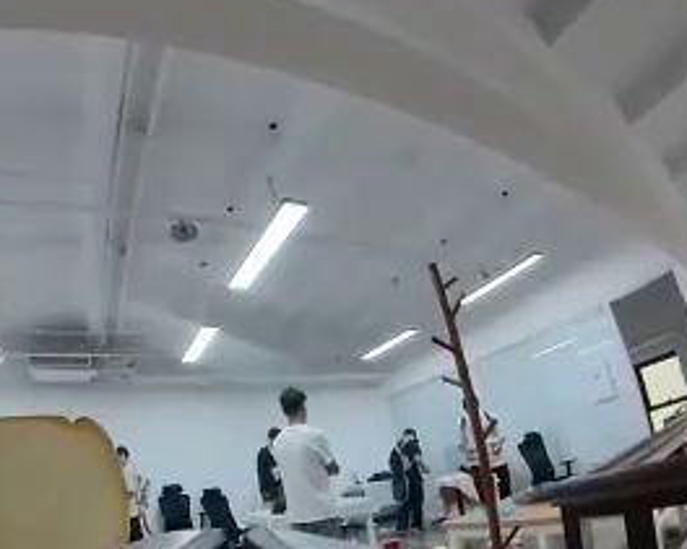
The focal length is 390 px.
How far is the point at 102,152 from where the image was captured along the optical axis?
2509 millimetres

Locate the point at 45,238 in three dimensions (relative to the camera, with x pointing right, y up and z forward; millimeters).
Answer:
(-2694, 434, 2957)

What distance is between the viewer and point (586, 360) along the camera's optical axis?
4962mm

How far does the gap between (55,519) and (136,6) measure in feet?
3.452

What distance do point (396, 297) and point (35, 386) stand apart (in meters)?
5.769

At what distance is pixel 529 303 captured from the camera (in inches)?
227.58

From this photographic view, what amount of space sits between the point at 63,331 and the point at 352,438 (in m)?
4.686

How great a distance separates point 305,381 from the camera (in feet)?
21.417

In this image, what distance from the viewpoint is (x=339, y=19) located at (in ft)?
3.241

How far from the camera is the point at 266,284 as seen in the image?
5090 mm

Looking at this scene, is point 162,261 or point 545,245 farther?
point 545,245

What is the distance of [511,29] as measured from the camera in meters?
2.690

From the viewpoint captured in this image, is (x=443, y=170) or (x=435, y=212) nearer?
(x=443, y=170)

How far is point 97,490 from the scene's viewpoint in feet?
0.536

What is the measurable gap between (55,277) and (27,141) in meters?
1.853

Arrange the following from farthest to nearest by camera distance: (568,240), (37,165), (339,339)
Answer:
(339,339) → (568,240) → (37,165)

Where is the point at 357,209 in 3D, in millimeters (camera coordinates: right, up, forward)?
(160, 694, 4306)

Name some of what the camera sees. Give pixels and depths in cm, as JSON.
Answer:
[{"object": "bread", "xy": [3, 495], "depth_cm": 12.3}]
